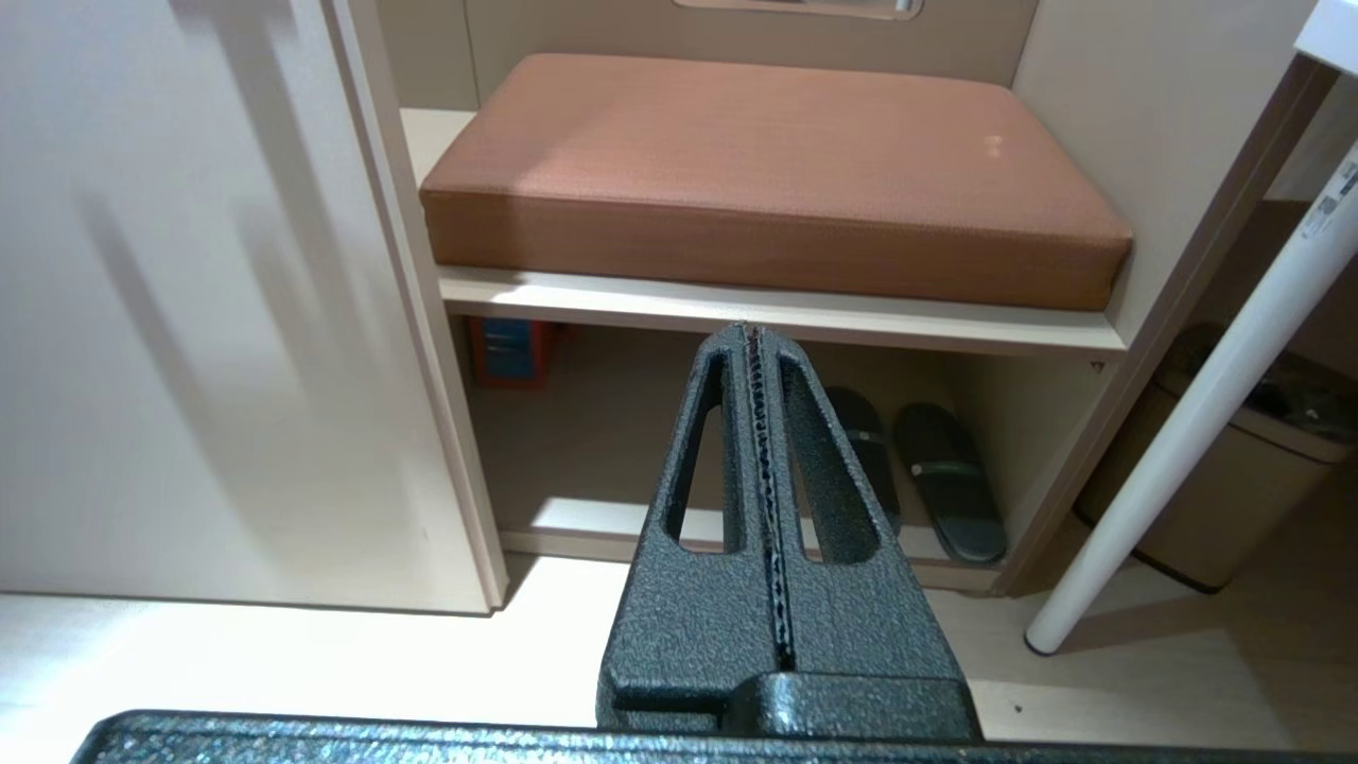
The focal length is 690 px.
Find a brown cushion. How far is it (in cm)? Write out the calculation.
Pixel: (648, 168)
Opposite edges: (446, 153), (1102, 200)
Size in the image = √((1102 - 446)² + (200 - 153)²) = 658 px
True size ≈ 67.5 cm
Distance = focal length × true size / size in the image = 690 × 67.5 / 658 = 70.8 cm
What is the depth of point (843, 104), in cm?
86.9
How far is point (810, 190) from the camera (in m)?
0.681
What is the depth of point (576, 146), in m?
0.738
